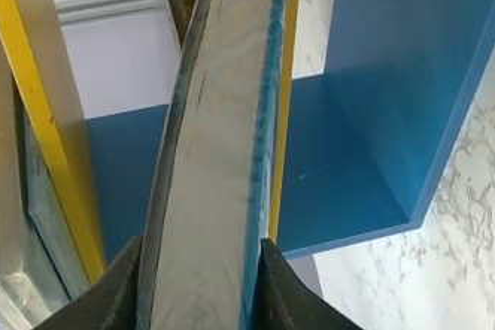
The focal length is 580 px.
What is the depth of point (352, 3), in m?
0.509
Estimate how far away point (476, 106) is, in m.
0.380
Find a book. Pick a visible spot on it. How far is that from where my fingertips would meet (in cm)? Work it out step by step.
Where the fingertips would meet: at (199, 247), depth ≈ 14.9 cm
Book: at (218, 181), depth ≈ 12.4 cm
Ahead = object depth − fingertip depth = 12.4 − 14.9 = -2.5 cm
Right of the fingertips ≈ 0.4 cm
Down from the fingertips ≈ -1.7 cm
Straight-line distance = √(ahead² + right² + down²) = √((-2.5)² + 0.4² + (-1.7)²) = 3.0 cm
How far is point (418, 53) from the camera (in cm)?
42.1
